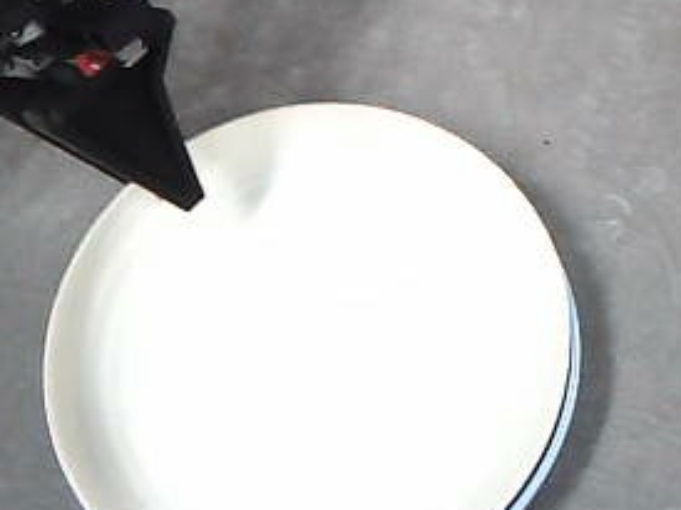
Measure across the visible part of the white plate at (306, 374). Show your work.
Actual size ≈ 20.3 cm
Opposite edges: (77, 495), (541, 224)
Apparent size = √((541 − 77)² + (495 − 224)²) = 537 px
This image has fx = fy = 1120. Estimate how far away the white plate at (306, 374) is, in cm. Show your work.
Distance from the camera = focal length × actual size / apparent size = 1120 × 20.3 / 537 = 42.3 cm
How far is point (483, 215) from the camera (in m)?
0.462
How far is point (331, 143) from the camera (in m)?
0.486
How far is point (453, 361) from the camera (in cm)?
44.3
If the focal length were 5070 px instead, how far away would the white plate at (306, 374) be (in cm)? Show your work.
Distance from the camera = focal length × actual size / apparent size = 5070 × 20.3 / 537 = 191.7 cm
